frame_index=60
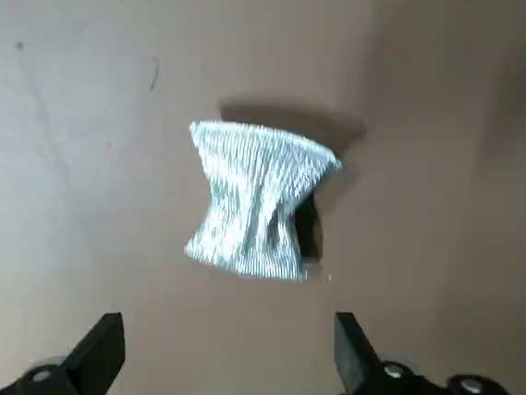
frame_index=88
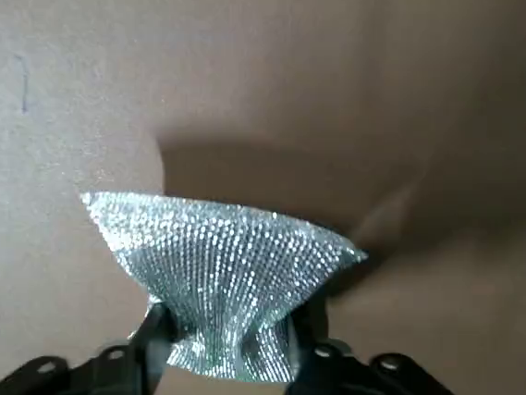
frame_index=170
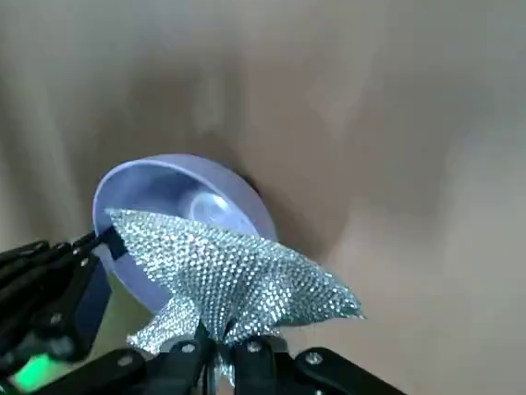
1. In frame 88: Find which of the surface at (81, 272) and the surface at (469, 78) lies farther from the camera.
The surface at (81, 272).
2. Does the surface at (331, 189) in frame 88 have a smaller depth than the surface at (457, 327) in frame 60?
Yes.
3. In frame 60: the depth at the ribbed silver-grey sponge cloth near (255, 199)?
8.9 inches.
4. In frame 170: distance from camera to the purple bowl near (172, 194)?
10.3 inches.
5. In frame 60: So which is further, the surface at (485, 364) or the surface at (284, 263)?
The surface at (485, 364).
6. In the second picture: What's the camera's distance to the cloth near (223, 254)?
5.0 inches.
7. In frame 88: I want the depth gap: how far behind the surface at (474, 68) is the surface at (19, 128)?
0.8 inches.
